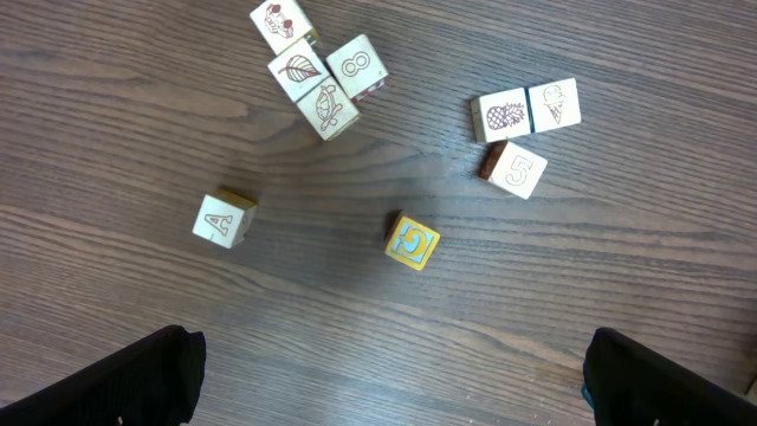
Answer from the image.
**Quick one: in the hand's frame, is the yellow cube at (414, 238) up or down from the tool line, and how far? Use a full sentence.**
The gripper's vertical error to the yellow cube at (414, 238), expressed in its own frame, is 59 mm down.

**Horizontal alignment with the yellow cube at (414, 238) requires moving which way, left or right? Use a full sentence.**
Aligning the TCP with the yellow cube at (414, 238) requires a shift to the right.

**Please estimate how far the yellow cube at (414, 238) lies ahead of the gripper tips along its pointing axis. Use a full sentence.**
In the gripper's forward direction, the gap from the tips to the yellow cube at (414, 238) measures 160 mm.

